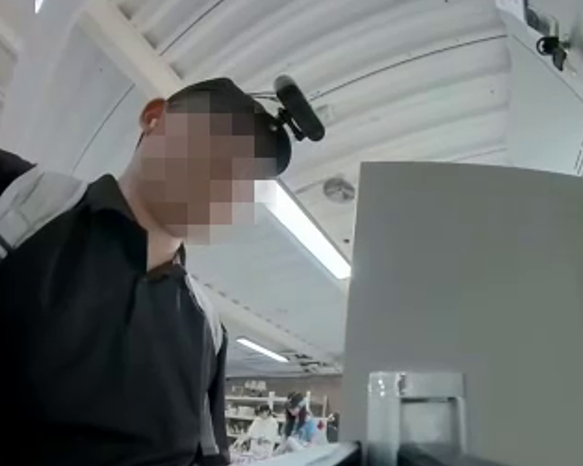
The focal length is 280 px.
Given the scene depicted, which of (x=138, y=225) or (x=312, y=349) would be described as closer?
(x=138, y=225)

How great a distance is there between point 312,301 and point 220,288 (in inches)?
47.07

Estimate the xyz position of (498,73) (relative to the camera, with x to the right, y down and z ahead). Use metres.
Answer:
(1.066, -1.005, 1.298)

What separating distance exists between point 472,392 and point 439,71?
1.833 meters

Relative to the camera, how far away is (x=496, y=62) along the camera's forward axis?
49.66 inches

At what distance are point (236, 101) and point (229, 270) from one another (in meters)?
3.033

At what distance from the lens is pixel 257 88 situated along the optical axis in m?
1.791

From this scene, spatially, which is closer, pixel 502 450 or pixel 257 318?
pixel 502 450

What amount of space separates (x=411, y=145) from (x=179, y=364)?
1.922 metres

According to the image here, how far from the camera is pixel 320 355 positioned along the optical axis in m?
4.552

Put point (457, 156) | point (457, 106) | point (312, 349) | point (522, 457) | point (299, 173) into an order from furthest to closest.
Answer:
point (312, 349), point (299, 173), point (457, 156), point (457, 106), point (522, 457)

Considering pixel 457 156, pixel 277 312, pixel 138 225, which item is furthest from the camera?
pixel 277 312

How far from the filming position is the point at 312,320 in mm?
3953

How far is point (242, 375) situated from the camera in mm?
5120

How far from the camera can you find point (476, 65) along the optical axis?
52.18 inches

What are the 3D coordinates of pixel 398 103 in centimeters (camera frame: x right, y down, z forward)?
(59.7, -82.9, 165.8)

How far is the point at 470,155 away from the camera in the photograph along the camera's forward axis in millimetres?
1724

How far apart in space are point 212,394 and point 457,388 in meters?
0.414

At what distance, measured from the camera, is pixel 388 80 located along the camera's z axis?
157.6 centimetres

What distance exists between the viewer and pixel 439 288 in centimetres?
10.8

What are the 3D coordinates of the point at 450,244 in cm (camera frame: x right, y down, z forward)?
(7.1, 0.2, 11.5)

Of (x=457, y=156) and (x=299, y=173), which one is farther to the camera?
(x=299, y=173)

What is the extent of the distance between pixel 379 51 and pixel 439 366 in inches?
70.31
